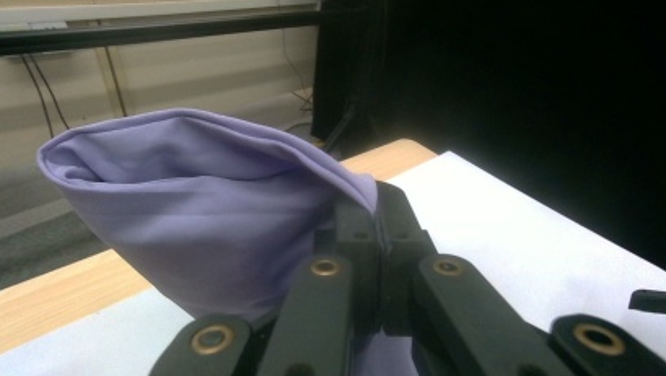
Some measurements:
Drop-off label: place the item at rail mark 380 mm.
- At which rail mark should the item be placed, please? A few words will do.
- At 380 mm.
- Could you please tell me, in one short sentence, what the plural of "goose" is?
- The plural of "goose" is "geese".
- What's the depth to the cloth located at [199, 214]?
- The camera is 10.5cm from the cloth located at [199, 214].
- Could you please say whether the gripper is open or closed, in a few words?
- Closed on the fabric.
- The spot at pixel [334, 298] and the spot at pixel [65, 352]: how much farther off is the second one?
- Roughly 25.6cm farther from the camera.
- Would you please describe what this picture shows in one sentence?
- A dark robotic gripper is holding a piece of purple fabric over a table with a white covering.
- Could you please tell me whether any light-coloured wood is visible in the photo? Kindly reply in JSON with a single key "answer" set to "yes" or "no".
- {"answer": "yes"}
